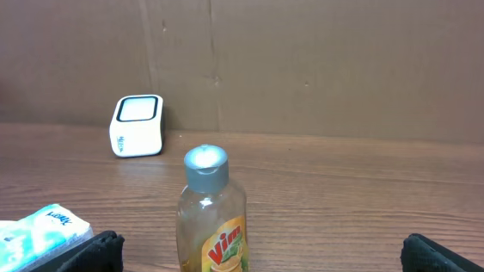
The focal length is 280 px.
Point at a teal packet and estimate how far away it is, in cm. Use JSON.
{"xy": [35, 238], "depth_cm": 19.4}
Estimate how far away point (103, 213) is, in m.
0.385
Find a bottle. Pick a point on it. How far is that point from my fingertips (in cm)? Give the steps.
Where the fingertips would meet: at (268, 246), depth: about 9.5 cm
Bottle: at (211, 226), depth: about 20.5 cm
Forward = object depth - fingertip depth = 20.5 - 9.5 = 11.0 cm
Right of the fingertips: about -4.2 cm
Down from the fingertips: about 2.6 cm
Distance = sqrt(forward^2 + right^2 + down^2) = sqrt(11.0^2 + (-4.2)^2 + 2.6^2) = 12.1 cm
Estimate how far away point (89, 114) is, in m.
0.674
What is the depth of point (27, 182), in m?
0.453
